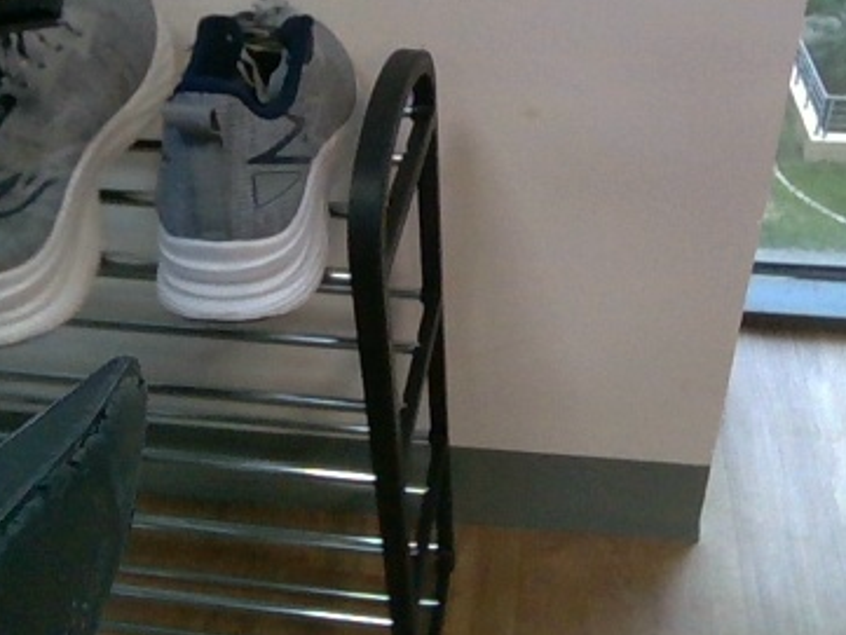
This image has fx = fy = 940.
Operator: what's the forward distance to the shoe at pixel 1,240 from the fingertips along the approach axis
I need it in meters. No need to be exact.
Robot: Approximately 0.27 meters.
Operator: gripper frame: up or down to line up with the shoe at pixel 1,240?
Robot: The gripper should go down.
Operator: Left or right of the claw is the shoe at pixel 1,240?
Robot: Pretty sure it's left.
